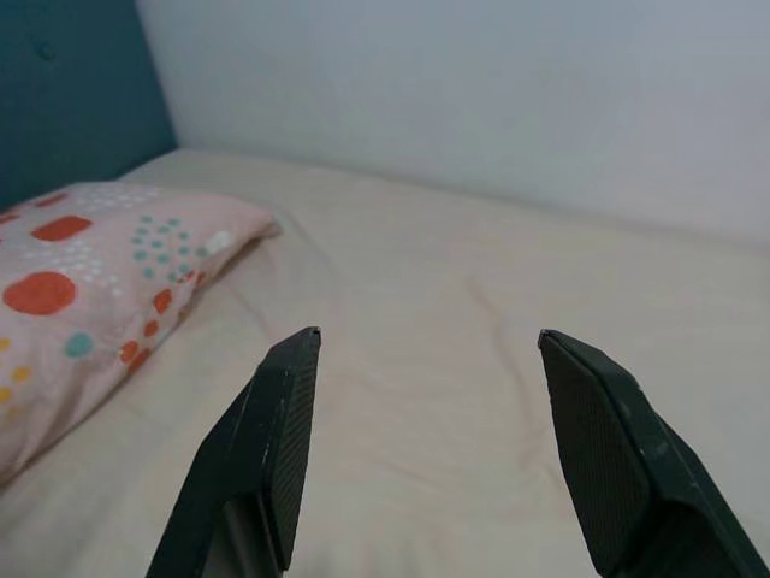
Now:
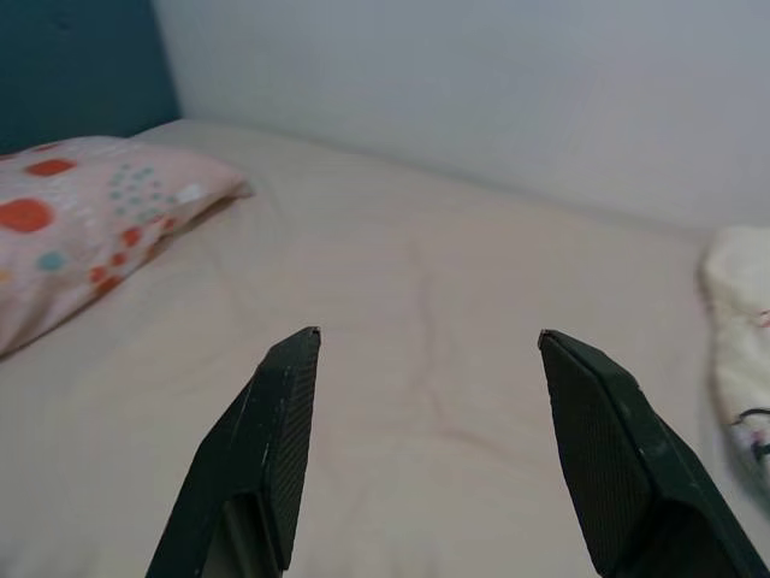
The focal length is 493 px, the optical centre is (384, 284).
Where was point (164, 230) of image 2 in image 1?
[195, 287]
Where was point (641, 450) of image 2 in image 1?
on the gripper
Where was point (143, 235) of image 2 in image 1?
[175, 296]
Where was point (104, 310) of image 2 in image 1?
[140, 390]
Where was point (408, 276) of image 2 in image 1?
[477, 319]
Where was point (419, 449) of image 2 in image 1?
[555, 544]
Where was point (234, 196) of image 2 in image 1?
[261, 237]
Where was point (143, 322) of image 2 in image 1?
[190, 402]
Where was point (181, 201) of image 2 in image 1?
[210, 252]
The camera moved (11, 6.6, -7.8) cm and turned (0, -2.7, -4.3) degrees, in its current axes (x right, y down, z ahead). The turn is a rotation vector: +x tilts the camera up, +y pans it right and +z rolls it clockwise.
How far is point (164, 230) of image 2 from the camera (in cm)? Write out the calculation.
Match in image 1: (195, 287)
Lens distortion: small
Corrected for the turn = (195, 287) rotated by (0, 2.7, 4.3) degrees = (221, 274)
Shift in x = 221 - 164 = 57 px
Pixels from centre = 221 - 384 = -163 px
Depth = (focal length × move right - pixels from centre × move ahead) / shift = (493 × 11 - (-163) × (-7.8)) / 57 = (5423 - 1271.4) / 57 = 4151.6 / 57 = 72.8 cm
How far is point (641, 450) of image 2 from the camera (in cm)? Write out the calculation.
Match in image 1: it moves with the camera, so can't triangulate
Depth by eye ≈ 7.1 cm
